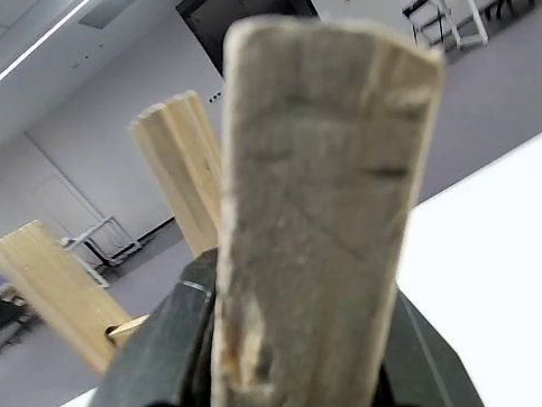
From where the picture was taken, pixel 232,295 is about 5 centimeters away.
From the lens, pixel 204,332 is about 6 centimeters away.
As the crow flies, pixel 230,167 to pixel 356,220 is 2 centimeters.
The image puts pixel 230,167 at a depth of 5 centimeters.
